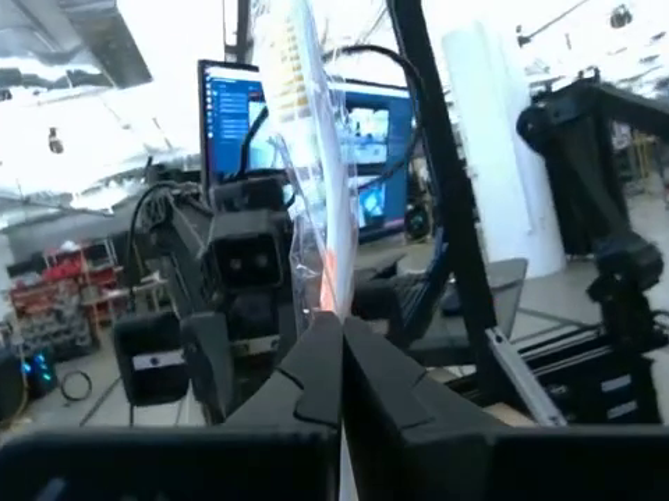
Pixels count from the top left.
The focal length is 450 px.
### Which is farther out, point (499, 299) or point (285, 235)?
point (499, 299)

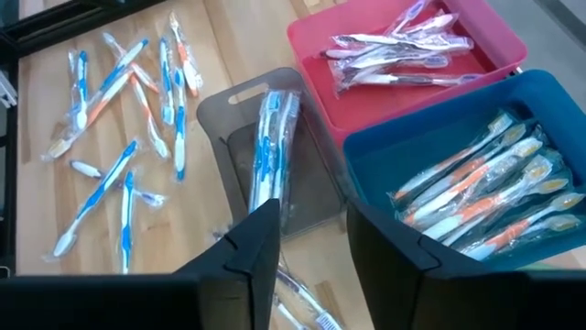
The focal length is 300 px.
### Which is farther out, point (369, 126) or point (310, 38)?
point (310, 38)

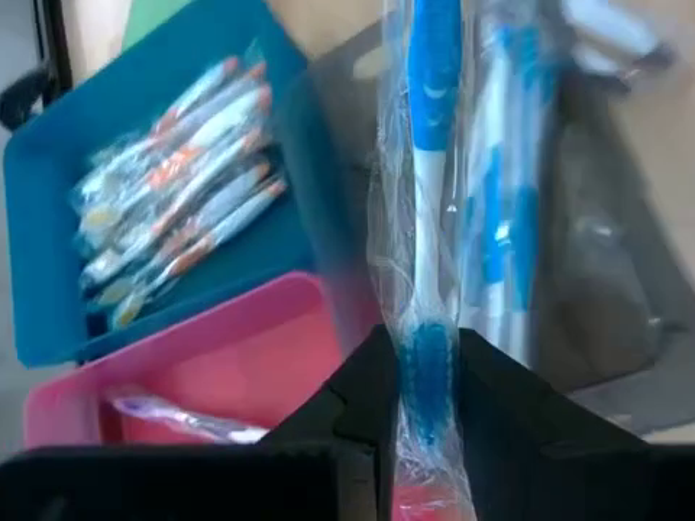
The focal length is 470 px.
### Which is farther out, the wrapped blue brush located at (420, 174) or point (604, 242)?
point (604, 242)

